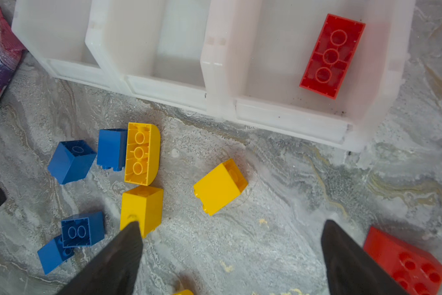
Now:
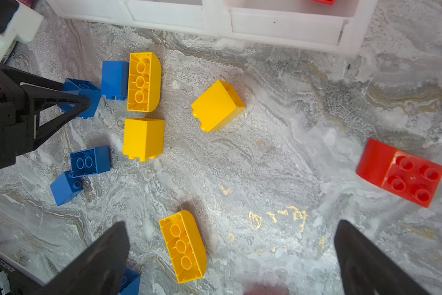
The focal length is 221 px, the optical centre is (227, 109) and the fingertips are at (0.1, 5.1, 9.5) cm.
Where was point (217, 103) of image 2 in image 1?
[219, 187]
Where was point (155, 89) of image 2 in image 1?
[155, 161]
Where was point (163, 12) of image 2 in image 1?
[165, 90]
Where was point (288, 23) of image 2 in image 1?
[293, 119]
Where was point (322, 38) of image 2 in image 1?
[326, 134]
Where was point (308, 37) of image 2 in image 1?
[312, 132]
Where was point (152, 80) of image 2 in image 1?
[151, 152]
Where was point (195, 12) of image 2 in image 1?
[199, 97]
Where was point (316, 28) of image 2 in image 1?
[320, 127]
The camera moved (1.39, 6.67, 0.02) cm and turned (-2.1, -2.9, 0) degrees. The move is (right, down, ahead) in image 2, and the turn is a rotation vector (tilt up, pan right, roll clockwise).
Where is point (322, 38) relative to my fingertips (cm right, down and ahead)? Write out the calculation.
Same point in image 1: (326, 134)
Lens distortion: small
Corrected for the turn = (326, 134) rotated by (2.1, 2.9, 0) degrees = (339, 126)
Disparity in y = 126 − 38 = 88 px
Pixels from centre = 126 − 109 = 17 px
Depth = (focal length × move down − pixels from centre × move ahead) / disparity = (221 × 6.67 − 17 × 0.02) / 88 = (1474.07 − 0.34) / 88 = 1473.73 / 88 = 16.7 cm
Right of the camera ≈ 7.2 cm
Down from the camera ≈ -5.0 cm
From the fingertips = (right, down, depth) − fingertips = (7.2, -5.0, 16.7) − (0.1, 5.1, 9.5) = (7.1, -10.1, 7.2) cm
Between the fingers? no
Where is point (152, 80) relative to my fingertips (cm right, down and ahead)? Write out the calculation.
Same point in image 1: (151, 152)
Lens distortion: small, but non-square pixels can throw off triangulation
Estimated depth ≈ 25.5 cm
Right of the camera ≈ -8.7 cm
Down from the camera ≈ -3.1 cm
From the fingertips = (right, down, depth) − fingertips = (-8.7, -3.1, 25.5) − (0.1, 5.1, 9.5) = (-8.8, -8.2, 16.0) cm
Between the fingers? no
